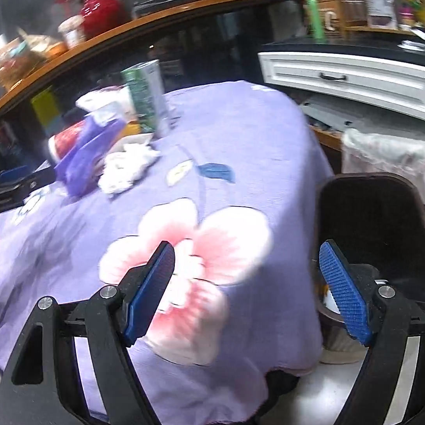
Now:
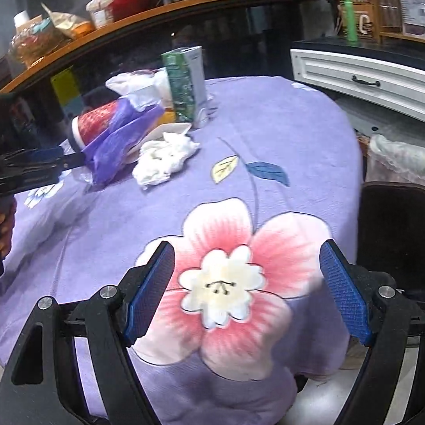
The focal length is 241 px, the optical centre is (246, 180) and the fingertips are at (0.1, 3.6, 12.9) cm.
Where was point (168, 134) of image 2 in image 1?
[129, 145]
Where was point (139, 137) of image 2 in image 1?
[104, 150]
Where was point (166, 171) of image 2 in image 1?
[129, 179]
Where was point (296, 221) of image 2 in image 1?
[236, 213]
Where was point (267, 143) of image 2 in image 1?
[219, 145]
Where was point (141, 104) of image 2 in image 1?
[104, 119]
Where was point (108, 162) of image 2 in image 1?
[78, 176]
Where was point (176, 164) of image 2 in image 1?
[137, 172]
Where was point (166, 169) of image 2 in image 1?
[128, 178]
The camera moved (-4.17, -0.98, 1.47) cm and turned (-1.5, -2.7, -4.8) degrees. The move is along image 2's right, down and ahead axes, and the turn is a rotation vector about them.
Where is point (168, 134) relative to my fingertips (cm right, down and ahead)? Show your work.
In image 1: (129, 145)
Lens distortion: too large to triangulate
Estimated depth ≈ 28.9 cm
Right of the camera ≈ -9.9 cm
Down from the camera ≈ -5.9 cm
Offset = (right, down, depth) − fingertips = (-9.9, -5.9, 28.9) − (0.1, 3.6, 12.9) = (-10.0, -9.5, 16.0) cm
Would the fingertips close on that exact spot? no
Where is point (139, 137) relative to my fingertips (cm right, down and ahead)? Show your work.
In image 1: (104, 150)
Lens distortion: too large to triangulate
Estimated depth ≈ 28.9 cm
Right of the camera ≈ -14.1 cm
Down from the camera ≈ -5.7 cm
Offset = (right, down, depth) − fingertips = (-14.1, -5.7, 28.9) − (0.1, 3.6, 12.9) = (-14.2, -9.3, 16.0) cm
Would the fingertips close on that exact spot? no
